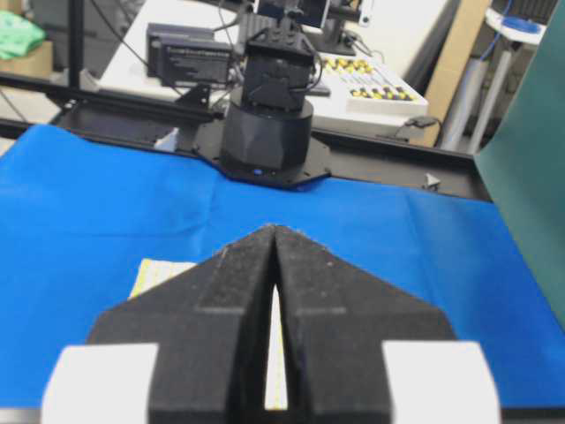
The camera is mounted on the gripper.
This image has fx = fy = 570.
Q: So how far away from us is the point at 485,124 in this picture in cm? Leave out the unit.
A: 277.6
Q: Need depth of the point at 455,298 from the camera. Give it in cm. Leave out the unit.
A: 63.0
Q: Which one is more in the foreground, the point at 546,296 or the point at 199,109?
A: point at 546,296
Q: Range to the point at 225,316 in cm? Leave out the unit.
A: 8.7
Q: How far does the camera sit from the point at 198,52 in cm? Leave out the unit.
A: 105.4
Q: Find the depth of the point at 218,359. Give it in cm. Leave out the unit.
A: 7.9
